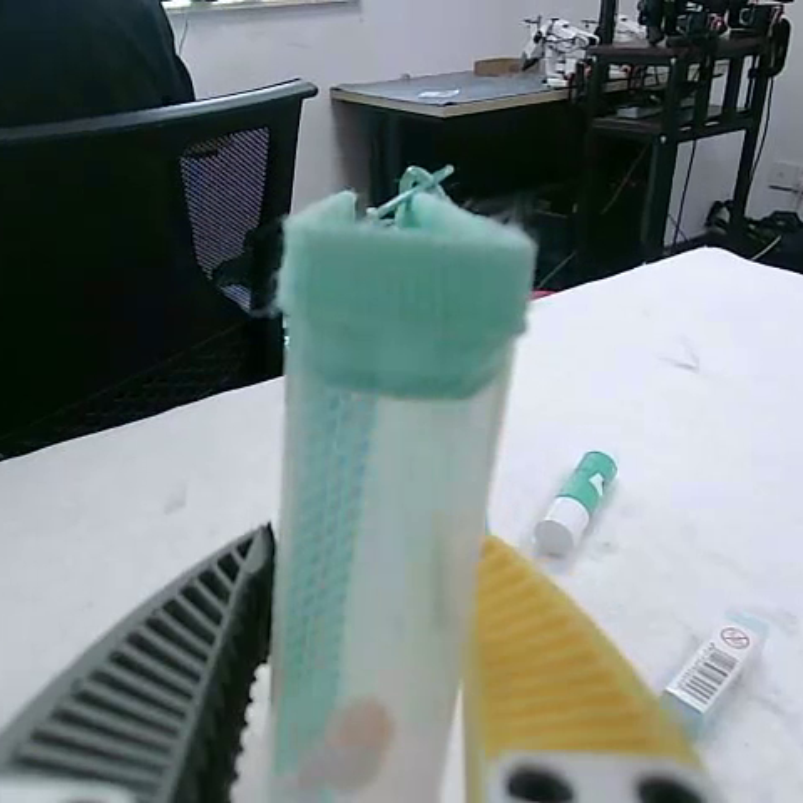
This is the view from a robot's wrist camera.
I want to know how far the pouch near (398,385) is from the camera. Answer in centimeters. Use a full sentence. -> The distance between the lens and the pouch near (398,385) is 9.1 cm.
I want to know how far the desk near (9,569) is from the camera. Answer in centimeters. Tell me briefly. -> The desk near (9,569) sits 41.0 cm from the camera.
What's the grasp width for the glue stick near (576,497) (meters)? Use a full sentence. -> The breadth of the glue stick near (576,497) is about 0.021 m.
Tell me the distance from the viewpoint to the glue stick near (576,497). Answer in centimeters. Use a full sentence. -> In this image, the depth of the glue stick near (576,497) is roughly 39.1 cm.
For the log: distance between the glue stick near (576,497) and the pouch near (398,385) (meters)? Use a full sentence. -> A string stretched from the glue stick near (576,497) to the pouch near (398,385) would measure 0.328 m.
